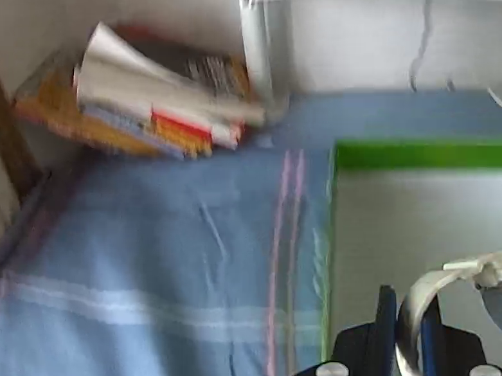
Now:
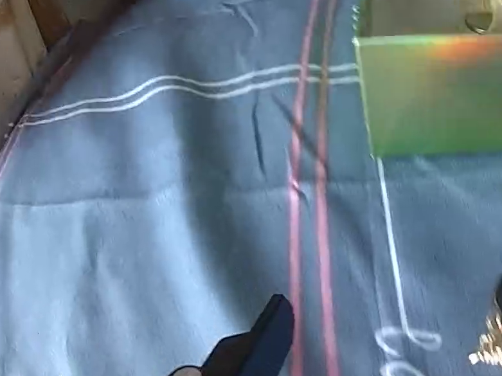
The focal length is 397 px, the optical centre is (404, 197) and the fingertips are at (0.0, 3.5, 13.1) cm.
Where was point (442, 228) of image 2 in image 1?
out of view
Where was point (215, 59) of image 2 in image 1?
[187, 277]
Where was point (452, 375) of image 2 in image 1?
out of view
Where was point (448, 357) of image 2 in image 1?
out of view
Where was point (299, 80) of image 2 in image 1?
[268, 337]
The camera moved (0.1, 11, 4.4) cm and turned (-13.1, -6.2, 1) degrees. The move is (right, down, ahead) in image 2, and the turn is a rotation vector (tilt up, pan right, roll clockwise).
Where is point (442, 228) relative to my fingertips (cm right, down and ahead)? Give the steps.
Same point in image 1: out of view, so can't triangulate
Estimated depth ~ 18.2 cm
Right of the camera = (x - centre x) * depth / focal length = (442 - 404) * 18.2 / 397 = 1.7 cm
Down from the camera = (y - centre y) * depth / focal length = (228 - 197) * 18.2 / 397 = 1.4 cm
Offset = (right, down, depth) - fingertips = (1.7, 1.4, 18.2) - (0.0, 3.5, 13.1) = (1.7, -2.1, 5.1) cm
Would the fingertips close on that exact spot? no
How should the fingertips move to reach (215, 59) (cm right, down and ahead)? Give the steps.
Same point in image 1: (187, 277)
Lens distortion: too large to triangulate
Estimated depth ~ 27.1 cm
Right of the camera ~ -14.7 cm
Down from the camera ~ -10.8 cm
Offset = (right, down, depth) - fingertips = (-14.7, -10.8, 27.1) - (0.0, 3.5, 13.1) = (-14.7, -14.3, 14.0) cm
Would the fingertips close on that exact spot? no
